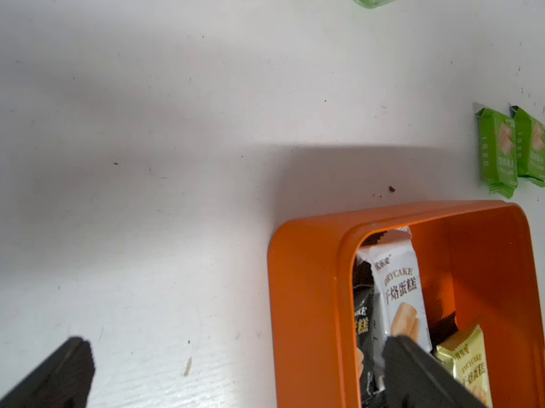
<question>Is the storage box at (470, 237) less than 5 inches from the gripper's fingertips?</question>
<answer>No.</answer>
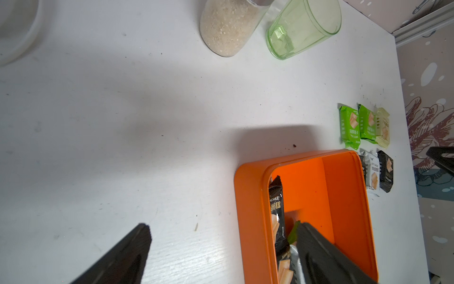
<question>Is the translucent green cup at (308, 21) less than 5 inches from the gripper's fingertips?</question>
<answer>No.</answer>
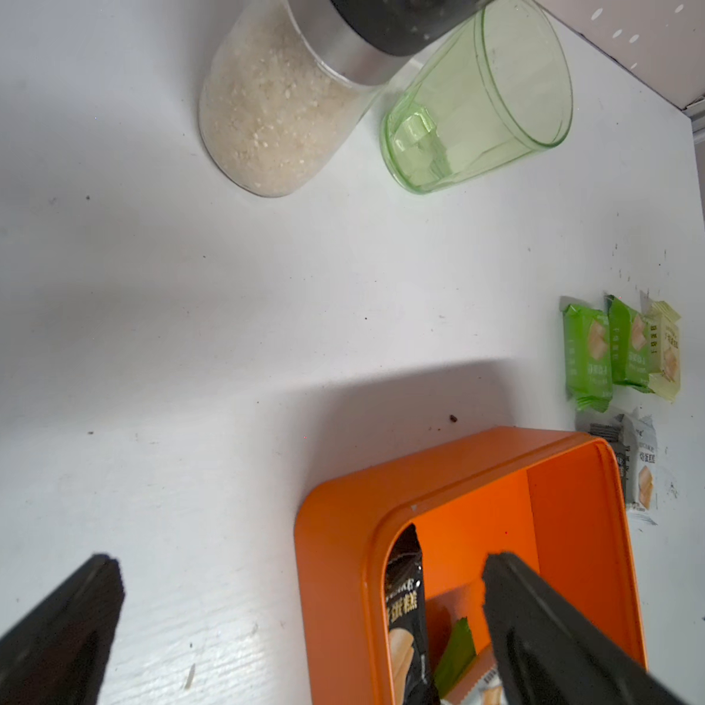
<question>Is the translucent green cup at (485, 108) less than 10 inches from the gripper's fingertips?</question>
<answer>Yes.</answer>
